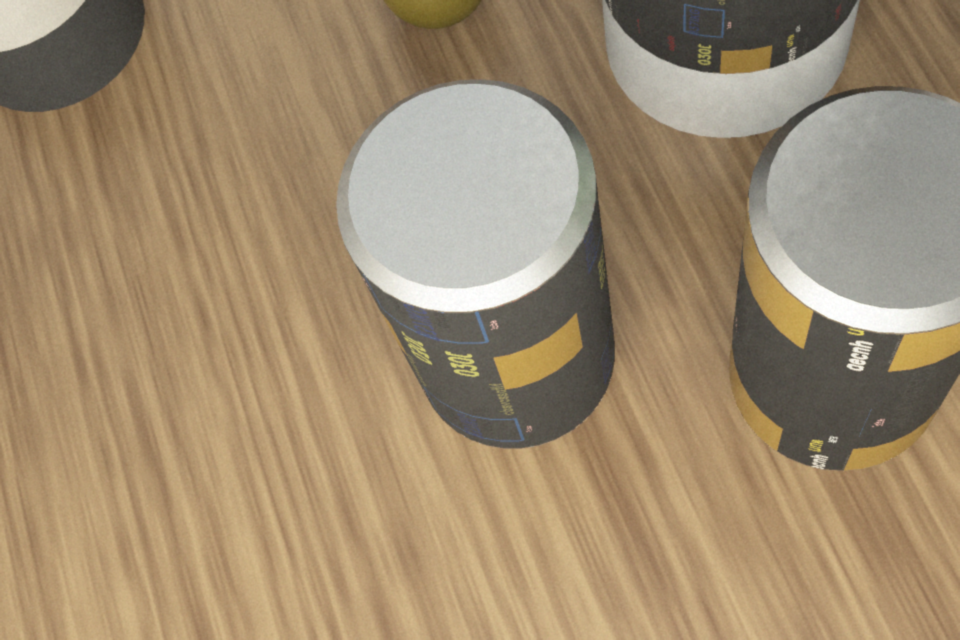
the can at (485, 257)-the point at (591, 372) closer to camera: The can at (485, 257).
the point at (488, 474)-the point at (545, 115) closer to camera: The point at (545, 115).
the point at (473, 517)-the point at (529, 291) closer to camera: The point at (529, 291).
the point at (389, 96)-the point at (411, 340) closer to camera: The point at (411, 340).
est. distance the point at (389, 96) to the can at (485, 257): 0.19 m.
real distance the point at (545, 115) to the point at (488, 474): 0.14 m.
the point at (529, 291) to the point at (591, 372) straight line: 0.08 m.
